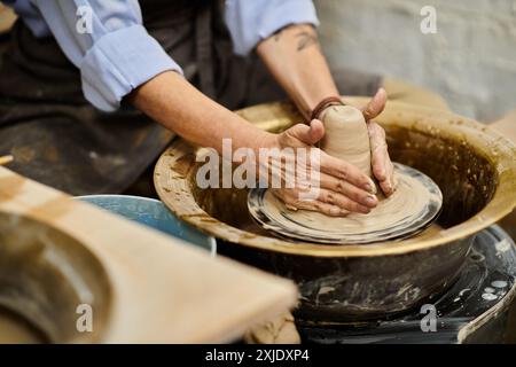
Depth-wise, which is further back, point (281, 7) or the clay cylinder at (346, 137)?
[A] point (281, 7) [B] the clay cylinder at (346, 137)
[A]
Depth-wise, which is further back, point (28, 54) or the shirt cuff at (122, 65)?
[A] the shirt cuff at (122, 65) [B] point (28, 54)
[B]
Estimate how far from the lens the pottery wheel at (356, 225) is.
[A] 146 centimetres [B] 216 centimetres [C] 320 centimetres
[A]
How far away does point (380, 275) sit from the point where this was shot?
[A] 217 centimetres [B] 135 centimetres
[B]
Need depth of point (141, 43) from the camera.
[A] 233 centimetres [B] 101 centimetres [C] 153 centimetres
[C]
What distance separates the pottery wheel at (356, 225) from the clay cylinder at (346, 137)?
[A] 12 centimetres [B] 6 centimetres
[A]
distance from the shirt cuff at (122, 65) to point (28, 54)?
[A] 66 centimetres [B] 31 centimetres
[B]
